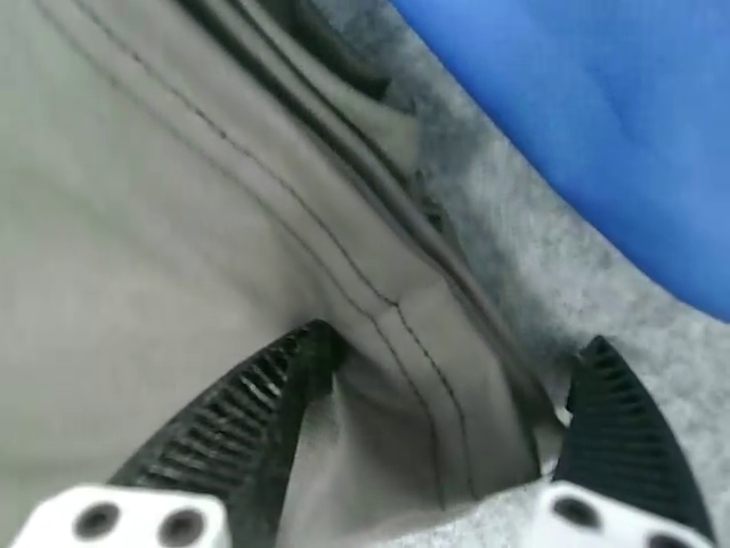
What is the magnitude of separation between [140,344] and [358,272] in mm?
62

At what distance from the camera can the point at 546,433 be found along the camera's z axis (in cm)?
11.1

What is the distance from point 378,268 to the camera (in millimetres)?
110

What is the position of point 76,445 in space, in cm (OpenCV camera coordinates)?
(-7.6, 4.8, 13.9)

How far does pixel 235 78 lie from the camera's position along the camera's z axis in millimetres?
108

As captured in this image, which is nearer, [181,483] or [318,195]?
[181,483]

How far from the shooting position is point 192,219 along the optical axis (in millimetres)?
121

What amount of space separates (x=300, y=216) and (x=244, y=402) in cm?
4.0

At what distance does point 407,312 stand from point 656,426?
49 mm

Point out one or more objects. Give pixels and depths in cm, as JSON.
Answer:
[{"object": "blue shirt", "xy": [593, 103], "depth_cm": 8.4}, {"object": "olive shirt", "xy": [172, 228], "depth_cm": 12.2}]

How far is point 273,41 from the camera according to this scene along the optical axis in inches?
4.14

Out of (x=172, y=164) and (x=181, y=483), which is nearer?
(x=181, y=483)

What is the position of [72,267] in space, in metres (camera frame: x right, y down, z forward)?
(-0.071, 0.000, 0.128)

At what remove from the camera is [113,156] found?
119mm

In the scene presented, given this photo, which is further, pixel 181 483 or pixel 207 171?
pixel 207 171

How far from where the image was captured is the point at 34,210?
12.4cm

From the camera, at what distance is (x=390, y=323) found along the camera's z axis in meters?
0.113

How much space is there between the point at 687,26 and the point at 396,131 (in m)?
0.051
